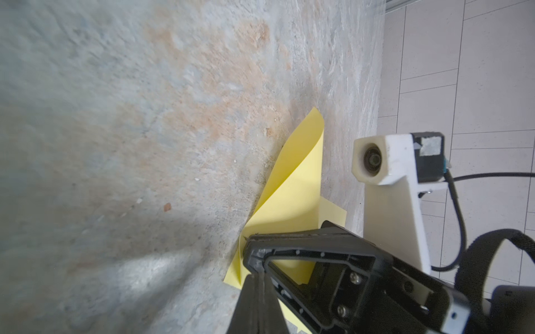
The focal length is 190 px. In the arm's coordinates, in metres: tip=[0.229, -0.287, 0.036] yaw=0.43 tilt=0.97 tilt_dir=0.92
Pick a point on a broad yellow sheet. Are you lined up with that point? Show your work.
Broad yellow sheet: at (292, 209)
Where the gripper would land if lowered straight down: (229, 264)
Error right in the image ≈ 0.049 m
Error up in the image ≈ 0.023 m
Image right, in the arm's axes = (cos(yaw), sin(yaw)) = (cos(0.43), sin(0.43)) = (0.909, 0.417)
Image up, in the arm's axes = (-sin(yaw), cos(yaw)) = (-0.417, 0.909)
Move = error right × image right + error up × image up = 0.049 × (0.909, 0.417) + 0.023 × (-0.417, 0.909) = (0.035, 0.041) m
Target = tip + move = (0.229, -0.287) + (0.035, 0.041) = (0.264, -0.246) m
Distance to move = √(0.035² + 0.041²) = 0.054 m
Lined up (within 0.02 m)? 0.054 ≥ 0.02, so no
